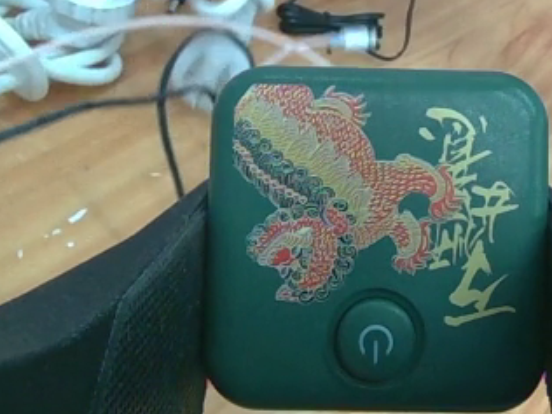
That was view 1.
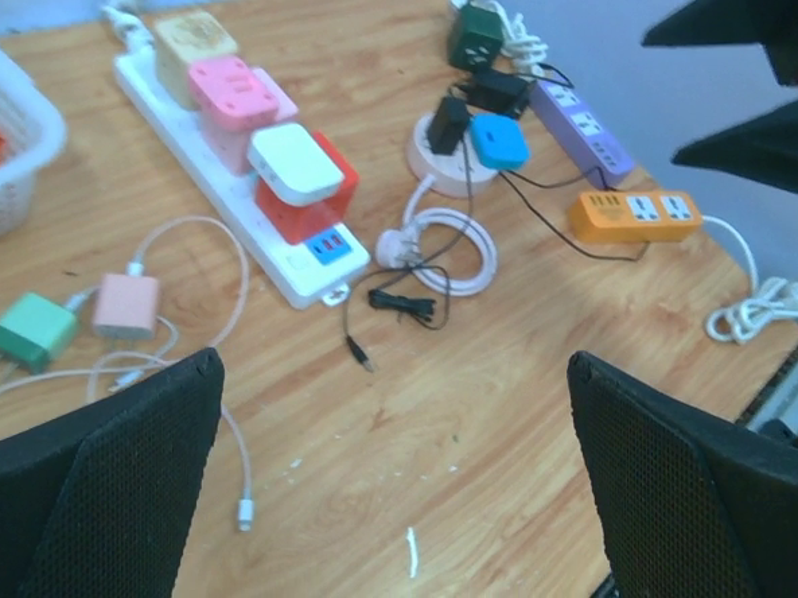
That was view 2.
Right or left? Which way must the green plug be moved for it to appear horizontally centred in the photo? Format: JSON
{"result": "right"}

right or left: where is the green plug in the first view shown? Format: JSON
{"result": "right"}

